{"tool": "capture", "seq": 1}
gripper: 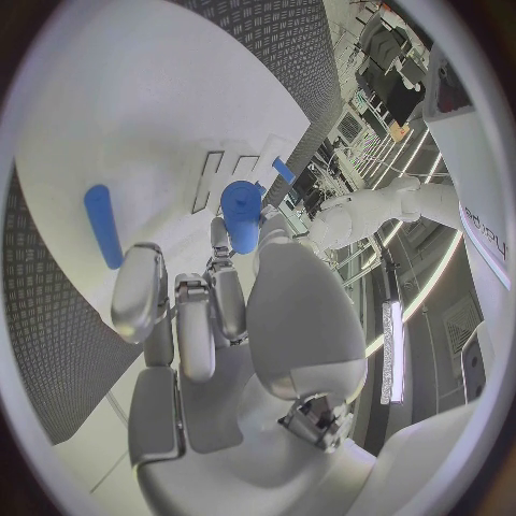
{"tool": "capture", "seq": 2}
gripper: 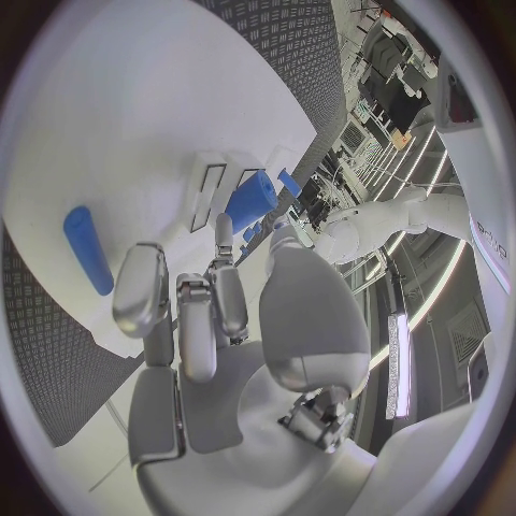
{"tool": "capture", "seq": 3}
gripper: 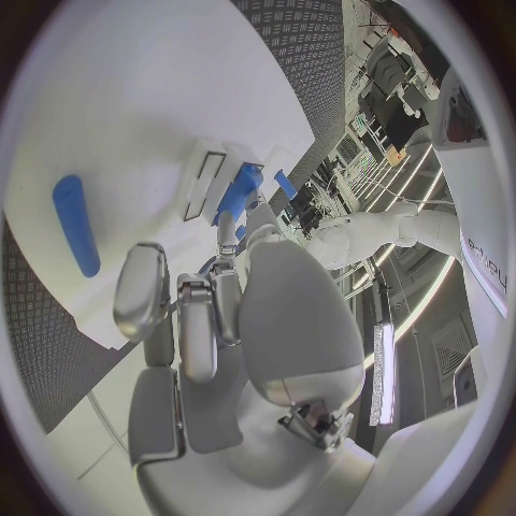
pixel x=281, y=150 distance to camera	18.0 centimeters
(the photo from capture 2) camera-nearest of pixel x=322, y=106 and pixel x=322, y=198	Pixel x=322, y=106
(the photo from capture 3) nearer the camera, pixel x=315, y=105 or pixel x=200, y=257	Pixel x=315, y=105
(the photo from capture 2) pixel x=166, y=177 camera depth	7.6 centimeters
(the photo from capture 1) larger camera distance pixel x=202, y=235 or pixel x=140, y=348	Pixel x=140, y=348
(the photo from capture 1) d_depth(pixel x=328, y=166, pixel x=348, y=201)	29.9 centimeters
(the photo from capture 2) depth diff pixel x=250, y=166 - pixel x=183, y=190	2.2 centimeters
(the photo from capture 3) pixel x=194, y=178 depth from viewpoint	8.9 centimeters
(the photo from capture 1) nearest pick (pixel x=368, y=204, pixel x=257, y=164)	Pixel x=257, y=164
